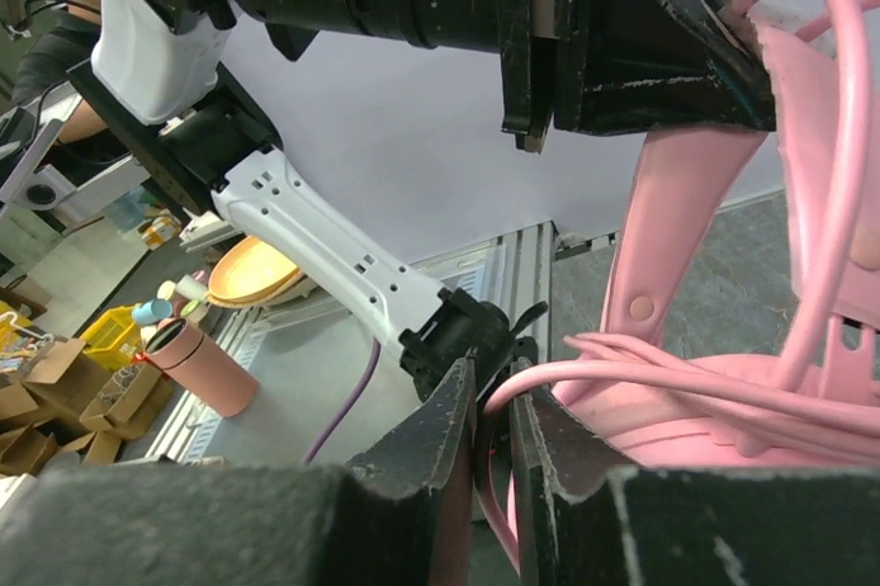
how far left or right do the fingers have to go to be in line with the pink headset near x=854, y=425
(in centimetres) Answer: Seen from the wrist camera, the pink headset near x=854, y=425 is offset from the fingertips by 6.8 centimeters right.
